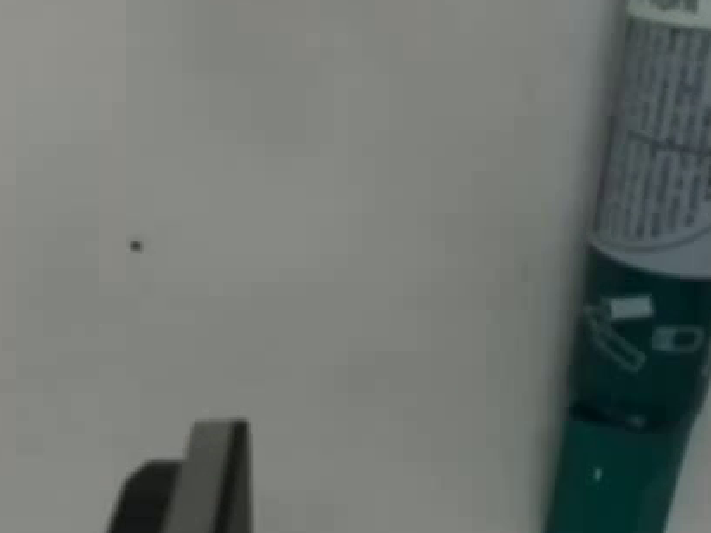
- line length pixel (364, 23) to the slim teal-green plastic marker at pixel (689, 153) (millimeters): 50
- line length pixel (263, 455) to pixel (7, 158) (millimeters): 62
- line length pixel (357, 82) to pixel (493, 433) (millimeters): 61
